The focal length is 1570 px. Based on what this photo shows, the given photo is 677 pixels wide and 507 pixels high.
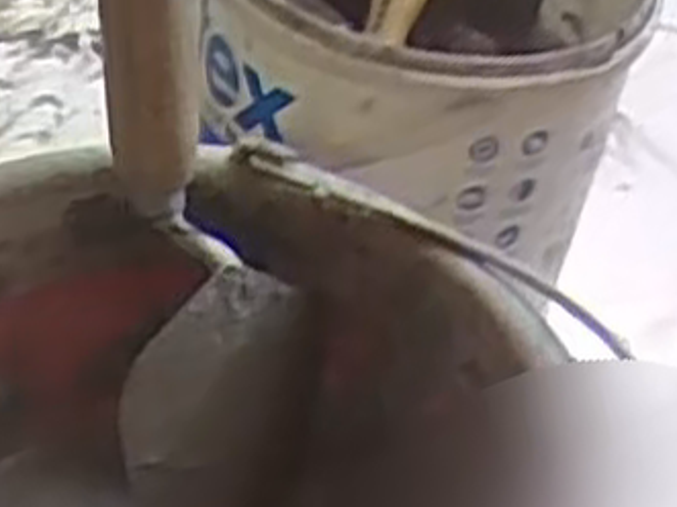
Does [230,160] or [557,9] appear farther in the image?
[557,9]

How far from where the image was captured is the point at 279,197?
1.762ft

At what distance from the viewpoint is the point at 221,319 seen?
51.3 cm

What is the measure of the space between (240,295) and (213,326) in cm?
1.4

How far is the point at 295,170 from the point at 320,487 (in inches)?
4.56

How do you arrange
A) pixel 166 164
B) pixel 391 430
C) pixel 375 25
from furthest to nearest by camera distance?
pixel 375 25, pixel 391 430, pixel 166 164

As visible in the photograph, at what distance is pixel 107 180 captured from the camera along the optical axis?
53.3 centimetres

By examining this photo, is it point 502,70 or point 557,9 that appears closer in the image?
point 502,70

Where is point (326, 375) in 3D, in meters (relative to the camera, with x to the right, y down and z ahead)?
(-0.004, 0.042, 0.550)

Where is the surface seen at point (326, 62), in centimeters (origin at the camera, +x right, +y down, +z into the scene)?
(-0.4, -6.6, 54.3)

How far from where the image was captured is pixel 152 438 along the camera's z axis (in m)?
0.512

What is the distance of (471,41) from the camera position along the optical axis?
66.3 cm

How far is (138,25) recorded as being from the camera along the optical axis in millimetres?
505

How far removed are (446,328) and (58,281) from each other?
0.136 metres

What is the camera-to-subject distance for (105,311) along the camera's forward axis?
0.562 metres

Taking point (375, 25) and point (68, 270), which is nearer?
point (68, 270)

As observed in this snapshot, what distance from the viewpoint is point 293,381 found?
1.780 feet

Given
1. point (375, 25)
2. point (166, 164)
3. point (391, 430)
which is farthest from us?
point (375, 25)

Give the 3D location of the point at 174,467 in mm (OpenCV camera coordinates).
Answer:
(-54, 71, 521)

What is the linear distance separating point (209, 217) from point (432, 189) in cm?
9.1

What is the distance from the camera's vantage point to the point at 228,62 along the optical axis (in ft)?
1.932

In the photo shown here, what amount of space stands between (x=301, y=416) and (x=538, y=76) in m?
0.146

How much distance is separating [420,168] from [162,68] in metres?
0.111
